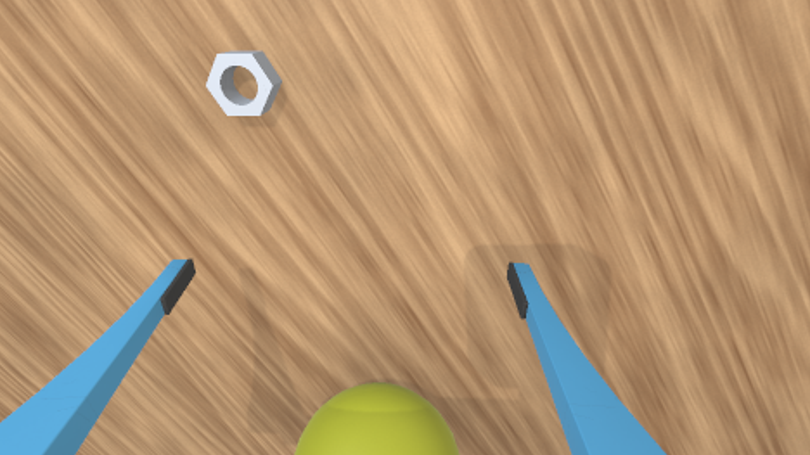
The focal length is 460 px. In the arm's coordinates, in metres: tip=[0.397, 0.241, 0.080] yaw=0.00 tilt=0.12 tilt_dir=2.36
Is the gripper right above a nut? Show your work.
Nut: pixel (227, 85)
Spot straight below the gripper: (365, 224)
Error right in the picture: about -0.044 m
Error up in the picture: about 0.051 m
Picture right, in the arm's axes = (cos(yaw), sin(yaw)) = (cos(0.00), sin(0.00)) = (1.000, 0.000)
Picture up, in the arm's axes = (-sin(yaw), cos(yaw)) = (0.000, 1.000)
Move = error right * picture right + error up * picture up = -0.044 * (1.000, 0.000) + 0.051 * (0.000, 1.000) = (-0.044, 0.051) m
Target = tip + move = (0.397, 0.241) + (-0.044, 0.051) = (0.353, 0.292) m
Distance to move = sqrt((-0.044)^2 + 0.051^2) = 0.067 m
Lined up (within 0.02 m)? 0.067 >= 0.02, so no
